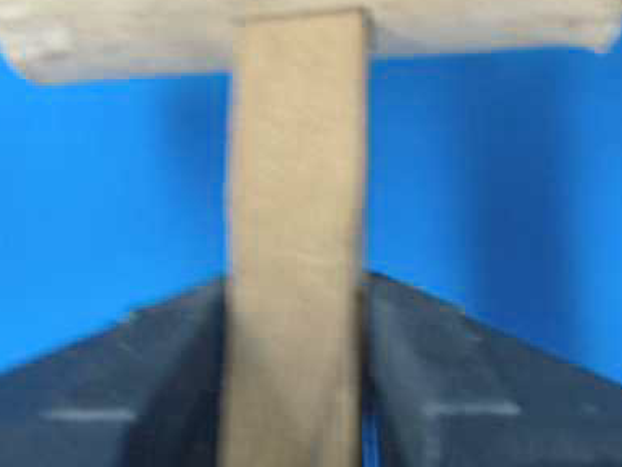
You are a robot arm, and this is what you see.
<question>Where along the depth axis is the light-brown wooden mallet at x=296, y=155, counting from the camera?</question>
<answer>roughly 14.5 cm</answer>
